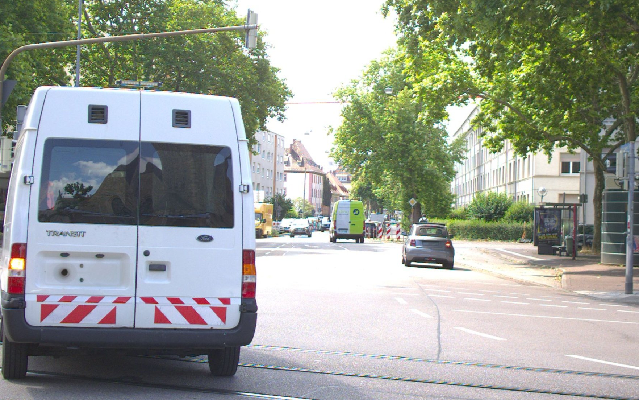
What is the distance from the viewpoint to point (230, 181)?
9969 millimetres

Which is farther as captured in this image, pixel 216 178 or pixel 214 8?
pixel 214 8

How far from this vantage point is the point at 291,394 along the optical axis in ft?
31.6

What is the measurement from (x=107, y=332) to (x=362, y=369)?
3077 millimetres

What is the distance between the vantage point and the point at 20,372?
362 inches

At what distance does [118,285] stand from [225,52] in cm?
6077

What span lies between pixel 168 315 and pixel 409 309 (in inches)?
394

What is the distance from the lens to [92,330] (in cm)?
900

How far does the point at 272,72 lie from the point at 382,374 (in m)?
58.1

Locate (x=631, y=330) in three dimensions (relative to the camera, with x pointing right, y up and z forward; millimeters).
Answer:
(4201, -1742, 16729)

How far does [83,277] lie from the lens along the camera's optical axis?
9.06 m

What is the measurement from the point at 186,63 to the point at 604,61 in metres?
29.1

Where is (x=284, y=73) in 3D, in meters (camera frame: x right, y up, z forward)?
(-1.93, 6.90, 68.36)

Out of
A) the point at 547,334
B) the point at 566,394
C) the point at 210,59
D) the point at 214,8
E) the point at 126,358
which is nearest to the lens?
the point at 126,358

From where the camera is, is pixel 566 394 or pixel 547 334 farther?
pixel 547 334

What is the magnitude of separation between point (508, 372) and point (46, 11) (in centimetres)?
4400

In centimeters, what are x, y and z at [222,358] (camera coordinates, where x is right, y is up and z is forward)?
(-77, -126, 995)

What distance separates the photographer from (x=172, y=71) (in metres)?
79.9

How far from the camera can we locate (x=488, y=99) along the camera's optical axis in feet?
186

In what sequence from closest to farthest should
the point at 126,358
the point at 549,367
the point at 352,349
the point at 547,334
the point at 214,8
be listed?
the point at 126,358
the point at 549,367
the point at 352,349
the point at 547,334
the point at 214,8

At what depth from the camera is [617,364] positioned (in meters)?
12.4

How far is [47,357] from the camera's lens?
9779 mm

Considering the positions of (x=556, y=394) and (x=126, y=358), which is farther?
(x=556, y=394)
